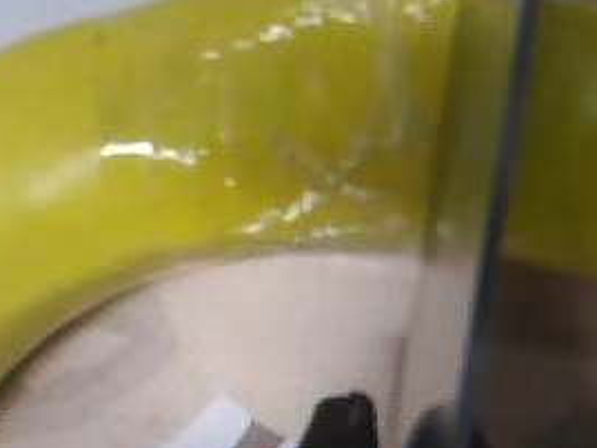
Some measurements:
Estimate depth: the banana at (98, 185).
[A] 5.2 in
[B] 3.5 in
[A]
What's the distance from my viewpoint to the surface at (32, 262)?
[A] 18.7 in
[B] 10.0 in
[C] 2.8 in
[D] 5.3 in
[D]
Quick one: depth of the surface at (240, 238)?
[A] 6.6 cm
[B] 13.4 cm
[B]
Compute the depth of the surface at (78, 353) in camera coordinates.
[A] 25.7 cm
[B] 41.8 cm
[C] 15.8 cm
[C]
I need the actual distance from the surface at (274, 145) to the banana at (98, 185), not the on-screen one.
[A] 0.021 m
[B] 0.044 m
[A]
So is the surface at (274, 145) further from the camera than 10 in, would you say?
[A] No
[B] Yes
[A]
